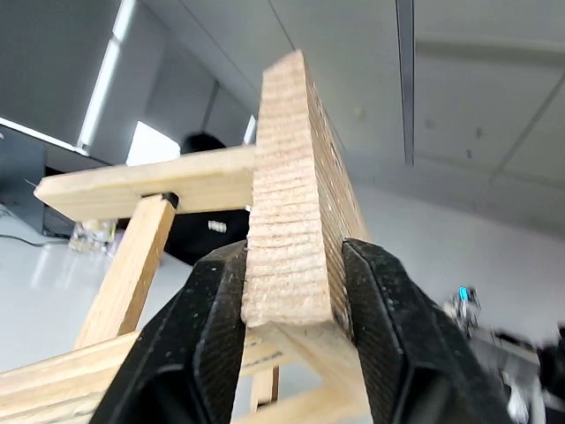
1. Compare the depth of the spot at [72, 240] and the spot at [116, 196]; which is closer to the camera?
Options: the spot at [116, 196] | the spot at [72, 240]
the spot at [116, 196]
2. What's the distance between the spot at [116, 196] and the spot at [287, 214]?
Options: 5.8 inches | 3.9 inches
5.8 inches
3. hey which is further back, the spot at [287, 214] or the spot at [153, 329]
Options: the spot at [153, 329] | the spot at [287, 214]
the spot at [287, 214]
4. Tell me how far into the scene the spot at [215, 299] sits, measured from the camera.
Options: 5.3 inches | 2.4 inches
2.4 inches
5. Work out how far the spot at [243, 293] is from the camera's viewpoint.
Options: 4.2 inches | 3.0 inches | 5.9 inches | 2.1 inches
3.0 inches
